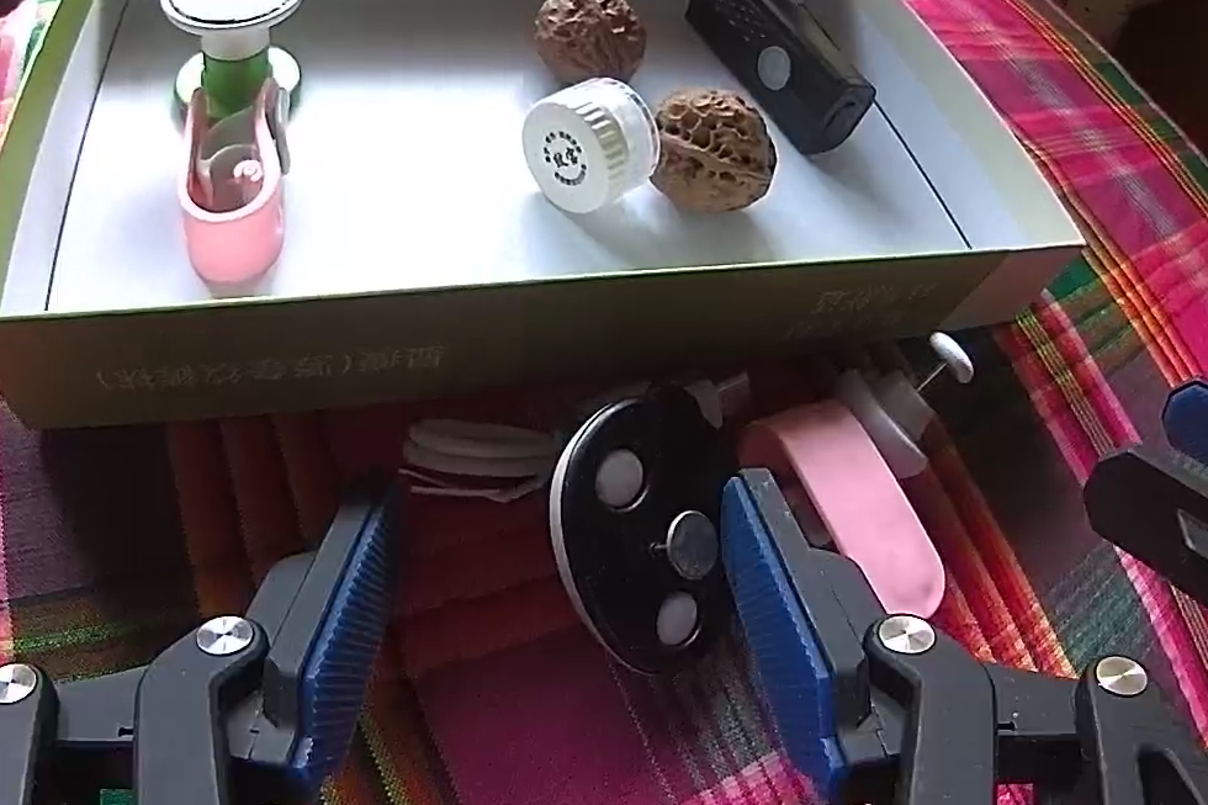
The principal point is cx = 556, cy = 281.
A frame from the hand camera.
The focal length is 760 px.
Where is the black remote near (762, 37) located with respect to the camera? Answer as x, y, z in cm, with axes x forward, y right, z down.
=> (20.7, 5.9, -7.5)
